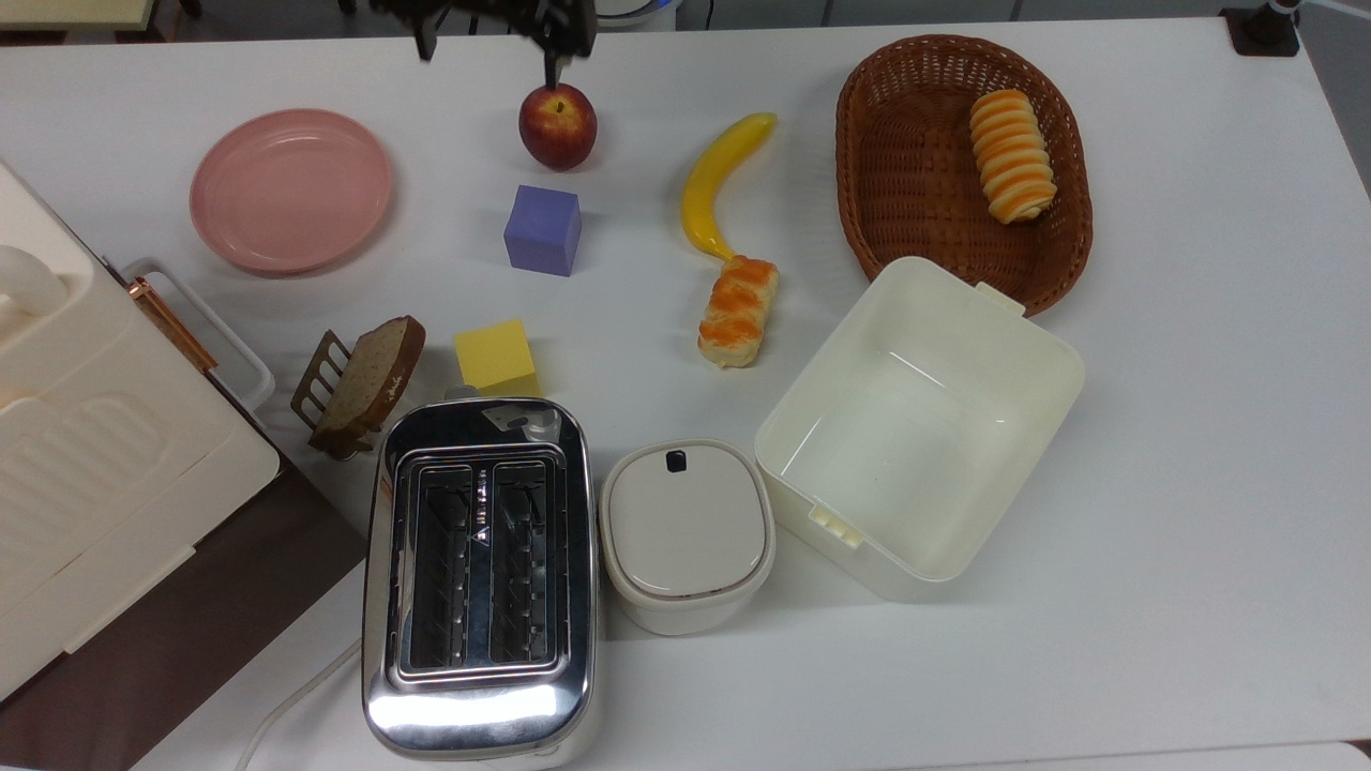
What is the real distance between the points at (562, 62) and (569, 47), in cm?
2.5
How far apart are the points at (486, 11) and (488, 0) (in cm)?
2.3
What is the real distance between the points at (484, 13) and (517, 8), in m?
0.027
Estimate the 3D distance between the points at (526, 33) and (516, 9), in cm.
1.8
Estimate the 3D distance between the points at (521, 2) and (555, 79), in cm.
7.5
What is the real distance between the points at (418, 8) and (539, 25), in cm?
8.0
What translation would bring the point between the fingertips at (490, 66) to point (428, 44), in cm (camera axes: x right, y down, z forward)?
-4.1, -1.1, -1.4
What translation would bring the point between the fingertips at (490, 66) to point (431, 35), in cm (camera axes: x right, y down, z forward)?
-3.9, -1.7, -1.4
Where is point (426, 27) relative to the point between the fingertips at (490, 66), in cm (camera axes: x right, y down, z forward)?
-3.9, -1.9, -2.5
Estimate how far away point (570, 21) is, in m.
0.620
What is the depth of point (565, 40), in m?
0.647
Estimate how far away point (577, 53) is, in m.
0.644
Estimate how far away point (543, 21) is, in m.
0.638
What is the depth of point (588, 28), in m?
0.650
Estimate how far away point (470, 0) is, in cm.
62.2
